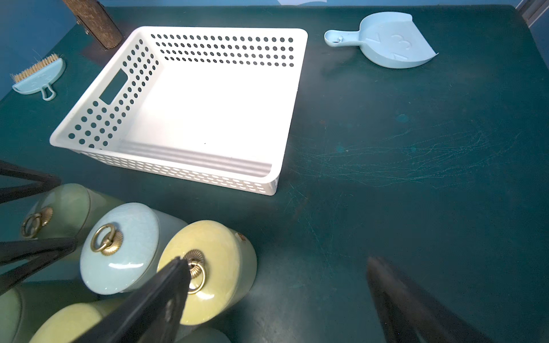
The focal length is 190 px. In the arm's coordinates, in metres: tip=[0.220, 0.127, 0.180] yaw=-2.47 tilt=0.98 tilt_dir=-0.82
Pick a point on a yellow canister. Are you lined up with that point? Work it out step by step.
Yellow canister: pixel (220, 253)
Spot straight below the gripper: (290, 277)
Error right in the picture ~ -0.060 m
Error up in the picture ~ 0.017 m
Picture right, in the arm's axes = (cos(yaw), sin(yaw)) = (cos(-2.47), sin(-2.47)) = (-0.783, -0.622)
Picture up, in the arm's axes = (-sin(yaw), cos(yaw)) = (0.622, -0.783)
Move = error right * picture right + error up * picture up = -0.060 * (-0.783, -0.622) + 0.017 * (0.622, -0.783) = (0.058, 0.024) m
Target = tip + move = (0.220, 0.127) + (0.058, 0.024) = (0.278, 0.151) m
Length of the move = sqrt(0.058**2 + 0.024**2) = 0.063 m
Lined up (within 0.02 m)? 0.063 >= 0.02, so no
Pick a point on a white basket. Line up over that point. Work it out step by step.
White basket: pixel (195, 120)
Spot straight below the gripper: (290, 277)
Error right in the picture ~ -0.175 m
Error up in the picture ~ 0.248 m
Picture right, in the arm's axes = (cos(yaw), sin(yaw)) = (cos(-2.47), sin(-2.47)) = (-0.783, -0.622)
Picture up, in the arm's axes = (-sin(yaw), cos(yaw)) = (0.622, -0.783)
Move = error right * picture right + error up * picture up = -0.175 * (-0.783, -0.622) + 0.248 * (0.622, -0.783) = (0.291, -0.085) m
Target = tip + move = (0.220, 0.127) + (0.291, -0.085) = (0.511, 0.042) m
Length of the move = sqrt(0.291**2 + (-0.085)**2) = 0.303 m
Lined up before moving (within 0.02 m)? 0.303 >= 0.02, so no
